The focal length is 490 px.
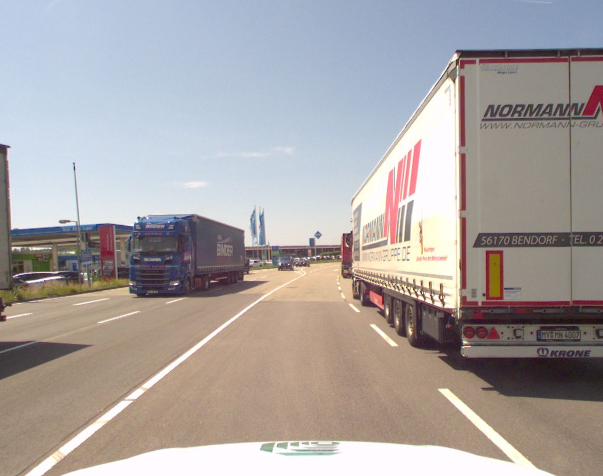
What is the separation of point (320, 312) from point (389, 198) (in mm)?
5721

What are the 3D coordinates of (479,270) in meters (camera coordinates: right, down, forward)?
(1.88, 0.35, 5.19)

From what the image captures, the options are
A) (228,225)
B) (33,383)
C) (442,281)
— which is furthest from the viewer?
(228,225)

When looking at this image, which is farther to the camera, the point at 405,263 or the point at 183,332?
the point at 183,332

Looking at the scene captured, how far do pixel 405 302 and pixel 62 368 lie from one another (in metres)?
5.91

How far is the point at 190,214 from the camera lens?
25.2 meters

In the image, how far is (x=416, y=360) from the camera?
7.44 metres

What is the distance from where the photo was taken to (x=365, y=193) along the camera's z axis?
47.3 feet

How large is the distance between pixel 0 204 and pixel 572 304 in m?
10.2

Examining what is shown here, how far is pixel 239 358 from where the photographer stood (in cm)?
779

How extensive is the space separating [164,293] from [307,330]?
1334 cm

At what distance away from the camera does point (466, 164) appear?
17.6 ft

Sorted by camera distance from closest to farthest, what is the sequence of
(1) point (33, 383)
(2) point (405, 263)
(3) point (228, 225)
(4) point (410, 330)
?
1. (1) point (33, 383)
2. (2) point (405, 263)
3. (4) point (410, 330)
4. (3) point (228, 225)

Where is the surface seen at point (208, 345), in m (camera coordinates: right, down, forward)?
(-1.72, 1.98, 8.94)

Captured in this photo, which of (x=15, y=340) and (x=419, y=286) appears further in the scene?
(x=15, y=340)

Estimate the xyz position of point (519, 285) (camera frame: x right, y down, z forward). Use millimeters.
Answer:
(2281, 491, 5144)

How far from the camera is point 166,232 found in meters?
22.6

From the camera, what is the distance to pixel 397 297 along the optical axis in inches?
386

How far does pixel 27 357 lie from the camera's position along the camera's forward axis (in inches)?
320

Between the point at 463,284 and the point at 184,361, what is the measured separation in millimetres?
4409

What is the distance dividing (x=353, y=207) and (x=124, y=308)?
9200mm

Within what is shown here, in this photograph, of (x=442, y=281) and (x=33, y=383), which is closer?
(x=442, y=281)

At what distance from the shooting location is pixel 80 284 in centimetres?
2753
